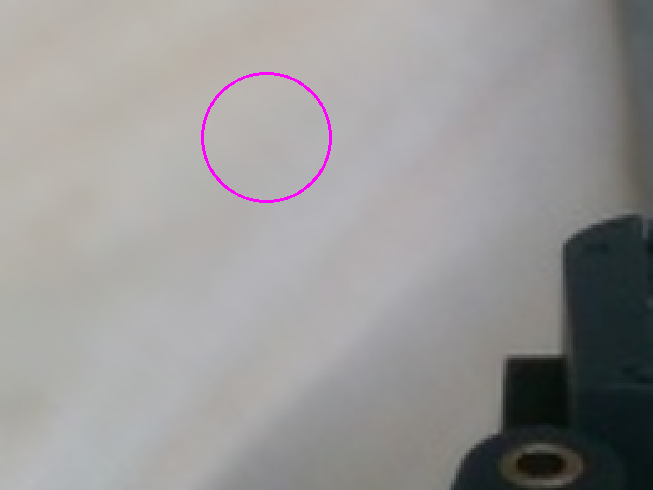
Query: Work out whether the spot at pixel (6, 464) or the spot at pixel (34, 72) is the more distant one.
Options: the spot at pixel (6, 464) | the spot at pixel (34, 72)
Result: the spot at pixel (34, 72)
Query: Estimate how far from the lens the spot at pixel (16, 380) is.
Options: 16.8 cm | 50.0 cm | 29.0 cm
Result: 16.8 cm
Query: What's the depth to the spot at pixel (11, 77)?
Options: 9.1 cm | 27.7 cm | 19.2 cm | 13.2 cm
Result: 19.2 cm
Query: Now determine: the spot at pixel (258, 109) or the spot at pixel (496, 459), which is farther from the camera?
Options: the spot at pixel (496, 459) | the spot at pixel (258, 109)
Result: the spot at pixel (258, 109)
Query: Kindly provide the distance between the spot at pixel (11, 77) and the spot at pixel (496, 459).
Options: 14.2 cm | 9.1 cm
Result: 14.2 cm
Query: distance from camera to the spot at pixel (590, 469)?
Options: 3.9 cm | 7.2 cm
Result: 7.2 cm
